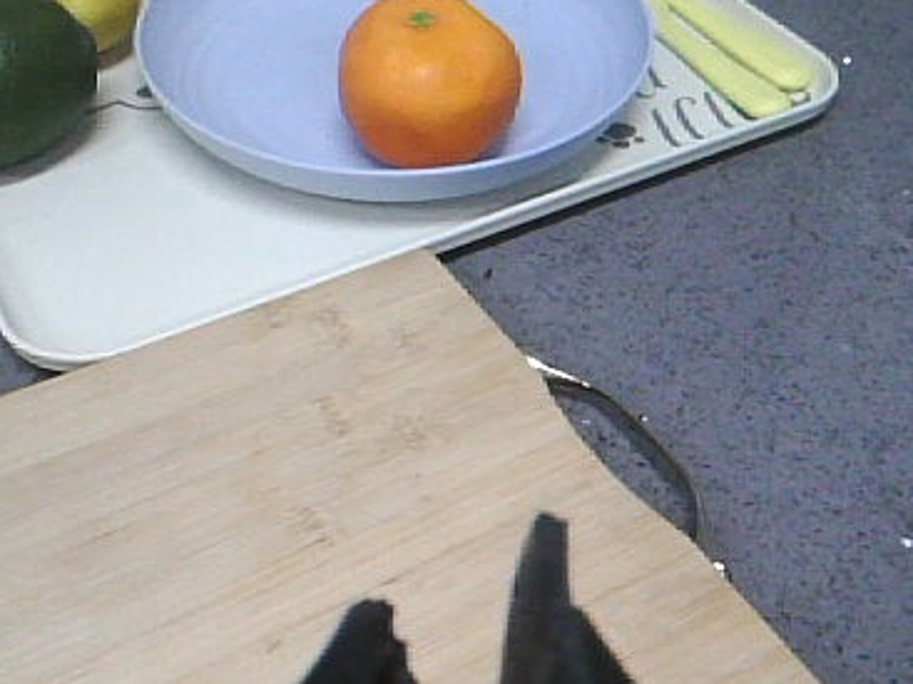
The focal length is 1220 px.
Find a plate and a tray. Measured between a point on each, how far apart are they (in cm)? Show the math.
Plate: at (250, 46), depth ~ 58.3 cm
Tray: at (675, 115), depth ~ 54.2 cm
Difference in the image plane ~ 20.1 cm
Depth difference = 58.3 - 54.2 = 4.1 cm
Distance = sqrt(difference in the image plane**2 + depth difference**2) = sqrt(20.1**2 + 4.1**2) = 20.5 cm
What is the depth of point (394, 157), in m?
0.486
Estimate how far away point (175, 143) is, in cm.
52.8
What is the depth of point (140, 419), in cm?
39.9
